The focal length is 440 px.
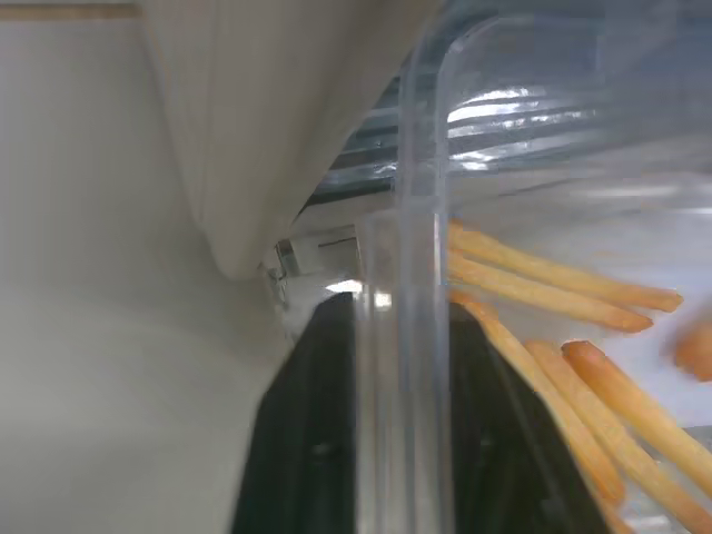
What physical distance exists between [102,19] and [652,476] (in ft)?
0.82

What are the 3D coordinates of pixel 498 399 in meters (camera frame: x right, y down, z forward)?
(0.022, 0.020, 0.068)

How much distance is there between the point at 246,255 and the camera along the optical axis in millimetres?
123

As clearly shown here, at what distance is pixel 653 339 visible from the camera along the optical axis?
0.16 metres

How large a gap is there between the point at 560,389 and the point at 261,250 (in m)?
0.10

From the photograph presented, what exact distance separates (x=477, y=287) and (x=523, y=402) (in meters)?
0.07

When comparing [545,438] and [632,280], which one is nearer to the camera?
[545,438]

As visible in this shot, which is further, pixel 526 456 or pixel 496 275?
pixel 496 275

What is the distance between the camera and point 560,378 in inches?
5.15

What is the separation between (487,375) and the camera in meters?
0.07

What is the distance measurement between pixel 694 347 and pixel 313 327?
0.15 metres

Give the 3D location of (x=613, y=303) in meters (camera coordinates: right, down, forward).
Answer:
(0.090, 0.012, 0.151)

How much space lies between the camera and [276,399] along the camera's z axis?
2.70 inches

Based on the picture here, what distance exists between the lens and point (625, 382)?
13.5 centimetres

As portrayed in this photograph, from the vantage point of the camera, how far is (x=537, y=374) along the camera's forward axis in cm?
12.8

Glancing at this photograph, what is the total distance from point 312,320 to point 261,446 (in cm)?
2.4

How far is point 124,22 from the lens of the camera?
0.556 feet

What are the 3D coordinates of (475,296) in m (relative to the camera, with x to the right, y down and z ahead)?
(0.038, 0.009, 0.139)

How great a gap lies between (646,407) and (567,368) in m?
0.03

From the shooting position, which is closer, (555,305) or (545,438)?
(545,438)

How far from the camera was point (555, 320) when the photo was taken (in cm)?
14.7
